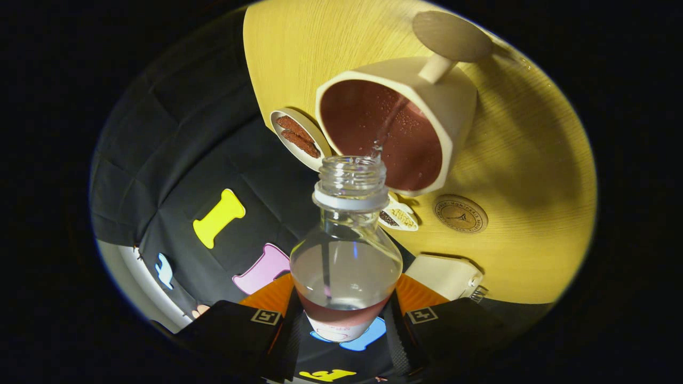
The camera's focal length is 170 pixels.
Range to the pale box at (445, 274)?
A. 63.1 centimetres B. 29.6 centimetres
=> B. 29.6 centimetres
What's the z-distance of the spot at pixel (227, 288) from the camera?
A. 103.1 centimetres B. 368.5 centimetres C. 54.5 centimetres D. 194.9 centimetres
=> C. 54.5 centimetres
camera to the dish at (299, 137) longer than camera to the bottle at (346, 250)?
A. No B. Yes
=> B. Yes
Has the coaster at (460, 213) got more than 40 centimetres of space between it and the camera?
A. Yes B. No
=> B. No
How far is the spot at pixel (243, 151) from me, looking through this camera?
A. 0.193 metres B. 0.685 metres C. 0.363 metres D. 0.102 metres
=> B. 0.685 metres
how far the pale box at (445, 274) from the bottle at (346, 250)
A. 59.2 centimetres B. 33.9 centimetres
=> B. 33.9 centimetres
